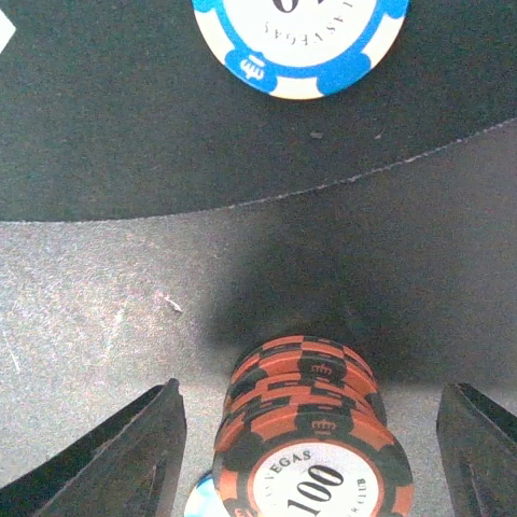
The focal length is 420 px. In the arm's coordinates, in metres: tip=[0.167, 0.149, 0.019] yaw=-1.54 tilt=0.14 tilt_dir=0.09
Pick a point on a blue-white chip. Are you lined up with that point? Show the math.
Blue-white chip: pixel (298, 44)
Going straight down, the gripper lands at: (311, 406)
Error right in the picture ≈ -0.002 m
Error up in the picture ≈ 0.075 m
Picture right, in the arm's axes = (cos(yaw), sin(yaw)) = (cos(-1.54), sin(-1.54)) = (0.031, -1.000)
Picture up, in the arm's axes = (-sin(yaw), cos(yaw)) = (1.000, 0.031)
Move = error right × picture right + error up × picture up = -0.002 × (0.031, -1.000) + 0.075 × (1.000, 0.031) = (0.075, 0.004) m
Target = tip + move = (0.167, 0.149) + (0.075, 0.004) = (0.242, 0.153) m
Length of the move = √(0.075² + 0.004²) = 0.075 m
Lined up (within 0.02 m)? 0.075 ≥ 0.02, so no
